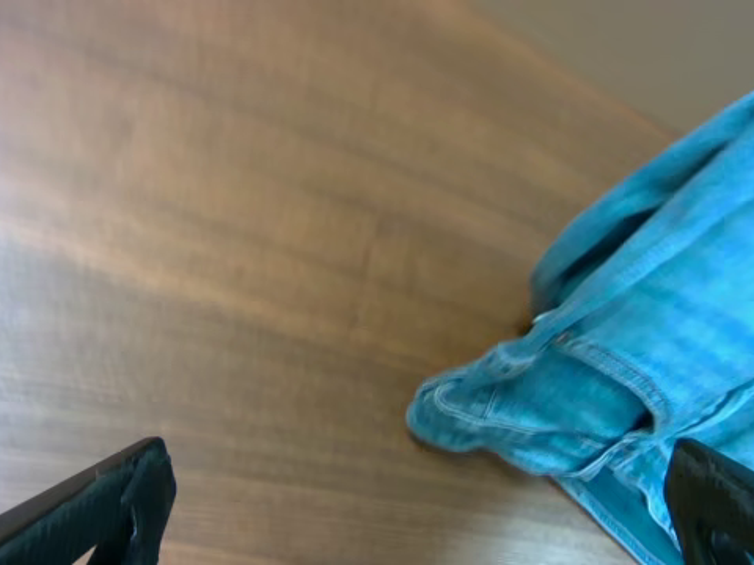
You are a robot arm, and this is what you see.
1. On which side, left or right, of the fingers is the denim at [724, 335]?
right
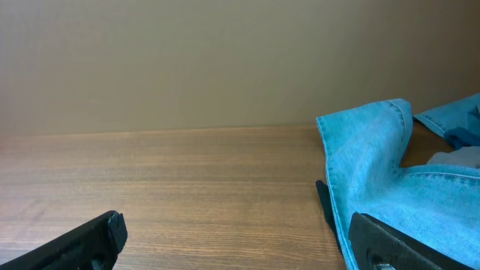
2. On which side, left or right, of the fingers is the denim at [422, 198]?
right
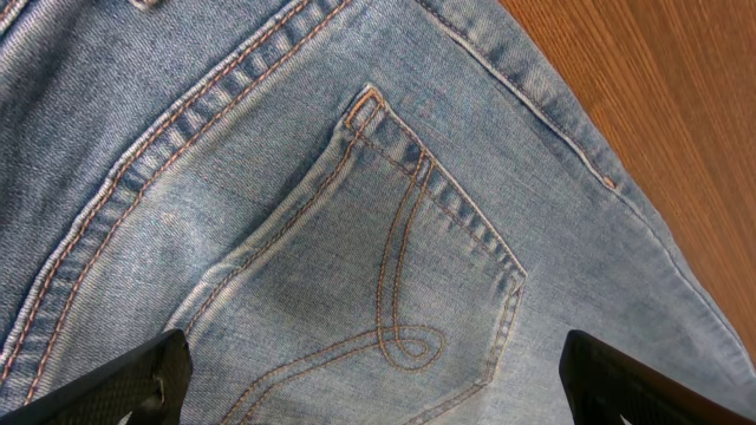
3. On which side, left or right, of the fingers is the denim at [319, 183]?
left
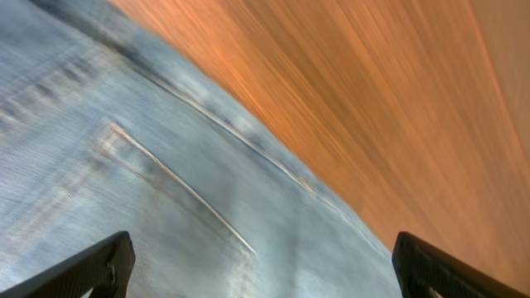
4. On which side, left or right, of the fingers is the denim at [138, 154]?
left
